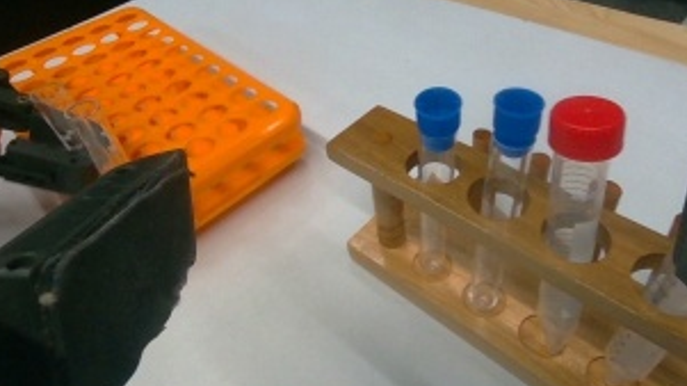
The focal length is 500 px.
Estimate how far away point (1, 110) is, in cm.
25.5
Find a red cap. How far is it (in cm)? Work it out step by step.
Location: (587, 124)
Endpoints: (551, 129), (624, 129)
Size in the image = 624 − 551 = 73 px
Physical size ≈ 1.9 cm
Distance from the camera = focal length × physical size ÷ size in the image = 500 × 1.9 ÷ 73 = 13.0 cm
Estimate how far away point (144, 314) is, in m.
0.072
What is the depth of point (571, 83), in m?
0.371
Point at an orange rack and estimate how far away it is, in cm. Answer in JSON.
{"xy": [179, 101], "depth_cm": 31.5}
